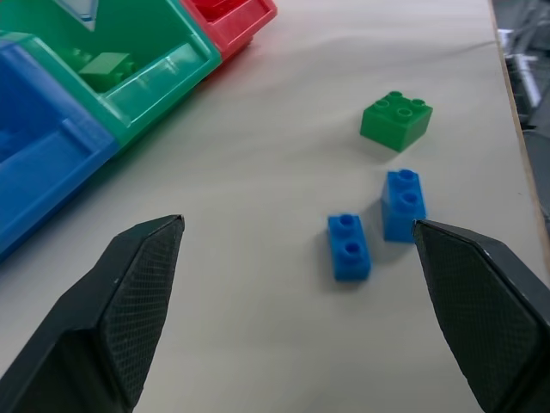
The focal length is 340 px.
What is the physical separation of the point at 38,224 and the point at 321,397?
172mm

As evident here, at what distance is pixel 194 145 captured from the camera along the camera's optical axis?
0.23m

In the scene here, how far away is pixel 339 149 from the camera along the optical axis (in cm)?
22.1

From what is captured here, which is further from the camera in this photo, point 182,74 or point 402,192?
point 182,74

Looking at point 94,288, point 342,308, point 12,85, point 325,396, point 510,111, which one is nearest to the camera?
point 94,288

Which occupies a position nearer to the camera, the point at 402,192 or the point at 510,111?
the point at 402,192

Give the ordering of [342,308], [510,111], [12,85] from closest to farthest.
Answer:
[342,308]
[12,85]
[510,111]

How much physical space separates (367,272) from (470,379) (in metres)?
0.08

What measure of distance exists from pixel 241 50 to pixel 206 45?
0.08 meters

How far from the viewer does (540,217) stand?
168 mm

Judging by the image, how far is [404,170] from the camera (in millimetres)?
174

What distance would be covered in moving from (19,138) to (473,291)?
244mm

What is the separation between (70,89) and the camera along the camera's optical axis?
18.4 cm

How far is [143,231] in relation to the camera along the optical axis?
7.9 cm

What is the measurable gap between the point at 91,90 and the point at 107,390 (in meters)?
0.18

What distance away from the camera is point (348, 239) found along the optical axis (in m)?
0.16

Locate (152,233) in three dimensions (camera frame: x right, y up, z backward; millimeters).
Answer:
(-29, -6, -79)

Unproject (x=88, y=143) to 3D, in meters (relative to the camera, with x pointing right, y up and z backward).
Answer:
(-0.102, 0.035, -0.183)

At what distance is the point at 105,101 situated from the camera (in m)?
0.20

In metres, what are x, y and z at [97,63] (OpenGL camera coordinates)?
(-0.134, 0.109, -0.253)

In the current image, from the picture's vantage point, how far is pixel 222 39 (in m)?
0.28

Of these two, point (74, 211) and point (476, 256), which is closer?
point (476, 256)

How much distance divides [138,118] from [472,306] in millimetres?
203
